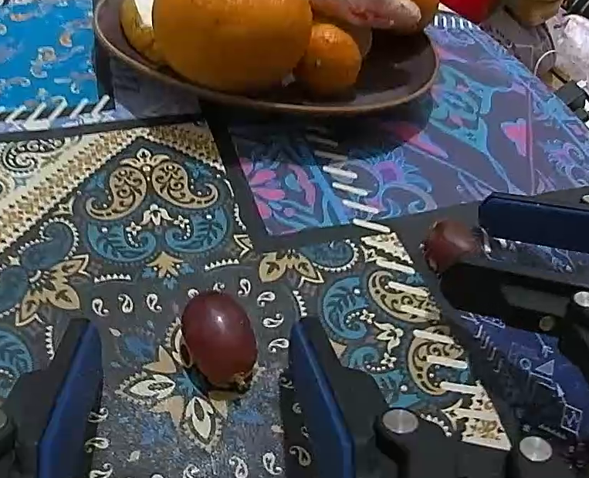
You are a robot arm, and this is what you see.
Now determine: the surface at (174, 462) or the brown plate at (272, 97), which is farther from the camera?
The brown plate at (272, 97)
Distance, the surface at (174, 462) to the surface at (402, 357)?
About 7.6 cm
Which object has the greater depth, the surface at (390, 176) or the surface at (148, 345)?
The surface at (390, 176)
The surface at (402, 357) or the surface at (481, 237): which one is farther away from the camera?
The surface at (481, 237)
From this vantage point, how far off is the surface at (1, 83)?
About 19.4 cm
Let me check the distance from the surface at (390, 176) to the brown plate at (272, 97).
About 6.1 cm
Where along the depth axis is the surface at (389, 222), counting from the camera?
About 18.7 cm
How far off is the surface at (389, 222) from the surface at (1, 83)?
About 19.6 cm
